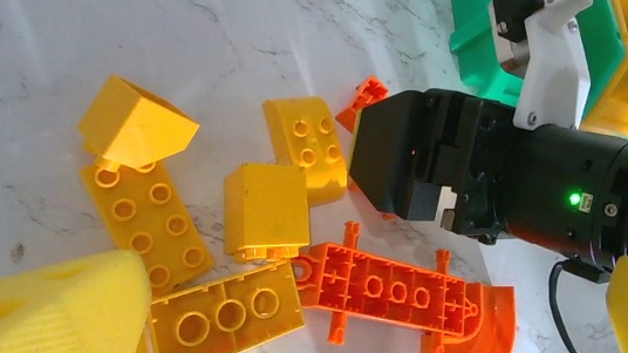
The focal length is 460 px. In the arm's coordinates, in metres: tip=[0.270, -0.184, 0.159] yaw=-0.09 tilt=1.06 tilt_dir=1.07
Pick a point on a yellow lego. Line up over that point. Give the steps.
Yellow lego: pixel (214, 320)
Going straight down, the gripper lands at: (201, 301)
Error right in the picture ≈ 0.007 m
Error up in the picture ≈ -0.007 m
Picture right, in the arm's axes = (cos(yaw), sin(yaw)) = (cos(-0.09), sin(-0.09)) = (0.996, -0.090)
Picture up, in the arm's axes = (-sin(yaw), cos(yaw)) = (0.090, 0.996)
Move = error right × picture right + error up × picture up = 0.007 × (0.996, -0.090) + (-0.007) × (0.090, 0.996) = (0.006, -0.008) m
New position = tip + move = (0.270, -0.184) + (0.006, -0.008) = (0.276, -0.192) m
Distance to move = √(0.006² + (-0.008)²) = 0.010 m
Lined up before moving (within 0.02 m)? 0.010 < 0.02, so yes
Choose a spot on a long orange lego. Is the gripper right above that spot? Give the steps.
Long orange lego: pixel (347, 282)
Going straight down, the gripper lands at: (201, 301)
Error right in the picture ≈ 0.068 m
Error up in the picture ≈ 0.012 m
Picture right, in the arm's axes = (cos(yaw), sin(yaw)) = (cos(-0.09), sin(-0.09)) = (0.996, -0.090)
Picture up, in the arm's axes = (-sin(yaw), cos(yaw)) = (0.090, 0.996)
Move = error right × picture right + error up × picture up = 0.068 × (0.996, -0.090) + 0.012 × (0.090, 0.996) = (0.069, 0.006) m
New position = tip + move = (0.270, -0.184) + (0.069, 0.006) = (0.339, -0.178) m
Distance to move = √(0.069² + 0.006²) = 0.069 m
Lined up (within 0.02 m)? 0.069 ≥ 0.02, so no
